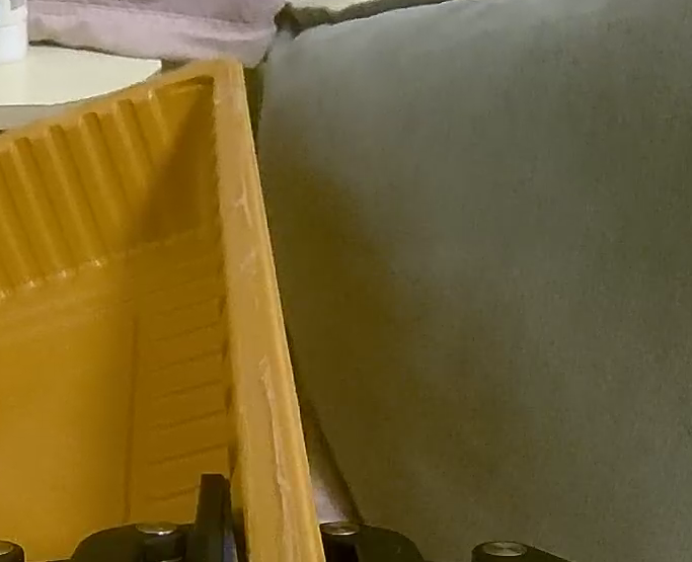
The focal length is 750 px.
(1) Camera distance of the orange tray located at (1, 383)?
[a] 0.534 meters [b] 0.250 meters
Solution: [b]
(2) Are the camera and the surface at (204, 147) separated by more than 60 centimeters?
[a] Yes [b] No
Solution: [b]
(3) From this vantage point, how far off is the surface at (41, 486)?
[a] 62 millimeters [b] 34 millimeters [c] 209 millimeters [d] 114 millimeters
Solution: [c]
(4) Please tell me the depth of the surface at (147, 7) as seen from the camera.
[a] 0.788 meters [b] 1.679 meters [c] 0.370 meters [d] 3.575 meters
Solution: [c]
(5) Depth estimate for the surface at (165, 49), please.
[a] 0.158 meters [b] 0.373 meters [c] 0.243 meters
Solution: [b]
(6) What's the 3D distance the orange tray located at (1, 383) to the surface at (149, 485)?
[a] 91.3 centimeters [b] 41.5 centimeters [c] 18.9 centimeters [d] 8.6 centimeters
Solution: [d]
